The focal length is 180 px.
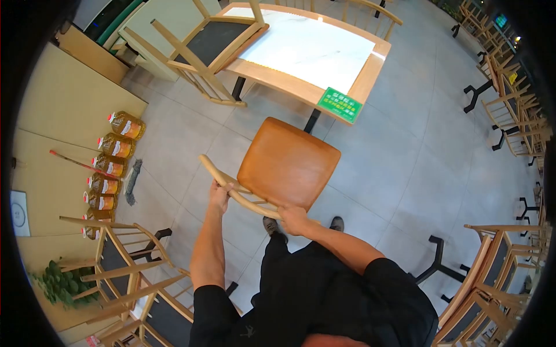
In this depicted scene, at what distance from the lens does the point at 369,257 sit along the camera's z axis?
1.187 feet

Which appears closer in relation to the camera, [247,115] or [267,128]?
[267,128]

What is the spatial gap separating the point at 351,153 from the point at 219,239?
1146 millimetres

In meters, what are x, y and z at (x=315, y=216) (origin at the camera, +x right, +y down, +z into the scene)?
(0.226, 0.257, 1.275)

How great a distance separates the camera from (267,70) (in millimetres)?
646

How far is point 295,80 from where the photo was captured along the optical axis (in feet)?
2.052

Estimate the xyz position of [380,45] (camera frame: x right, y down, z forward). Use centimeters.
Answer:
(47.7, -68.1, 60.2)

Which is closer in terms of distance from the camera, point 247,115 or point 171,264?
point 171,264

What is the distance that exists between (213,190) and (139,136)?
1.847 m

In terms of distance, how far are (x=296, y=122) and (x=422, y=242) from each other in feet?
5.068

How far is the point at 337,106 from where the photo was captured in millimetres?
598

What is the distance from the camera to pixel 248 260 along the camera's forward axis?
124.9 centimetres

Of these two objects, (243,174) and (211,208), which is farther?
(243,174)

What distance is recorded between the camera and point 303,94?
0.613 metres

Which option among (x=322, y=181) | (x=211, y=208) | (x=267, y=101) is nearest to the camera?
(x=211, y=208)

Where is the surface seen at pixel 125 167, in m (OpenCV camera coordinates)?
(-1.895, -0.157, 1.488)

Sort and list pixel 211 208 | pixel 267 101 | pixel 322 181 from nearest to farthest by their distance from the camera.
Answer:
pixel 211 208 → pixel 322 181 → pixel 267 101

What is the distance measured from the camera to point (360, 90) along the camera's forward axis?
59.0 centimetres

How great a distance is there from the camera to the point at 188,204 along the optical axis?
140.8cm

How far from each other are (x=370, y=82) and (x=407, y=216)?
1192 mm

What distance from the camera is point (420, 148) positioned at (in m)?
1.188

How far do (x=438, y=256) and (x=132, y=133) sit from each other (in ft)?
10.444

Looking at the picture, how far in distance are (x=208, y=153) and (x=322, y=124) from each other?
97.5 centimetres
